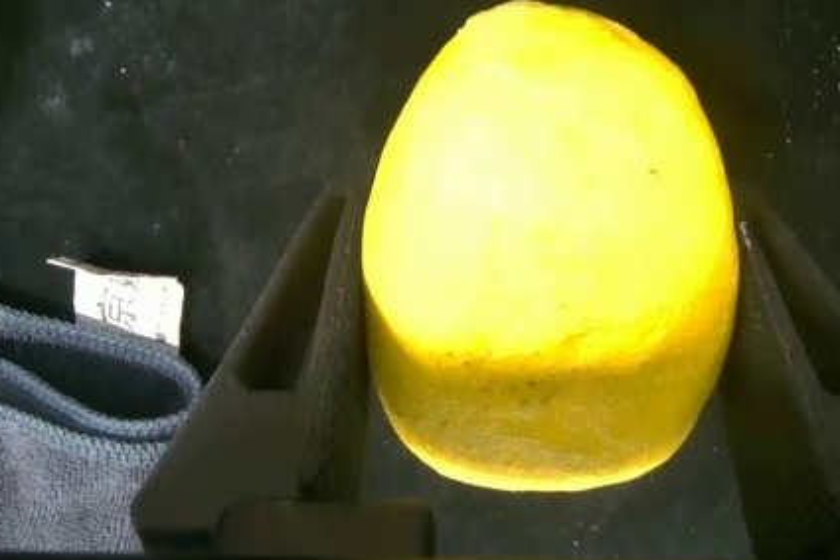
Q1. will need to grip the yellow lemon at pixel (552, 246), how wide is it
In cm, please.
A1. About 6 centimeters

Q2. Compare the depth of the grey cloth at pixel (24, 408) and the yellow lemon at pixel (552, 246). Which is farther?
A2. The grey cloth

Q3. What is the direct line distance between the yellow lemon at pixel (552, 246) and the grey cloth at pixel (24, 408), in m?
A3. About 0.12 meters

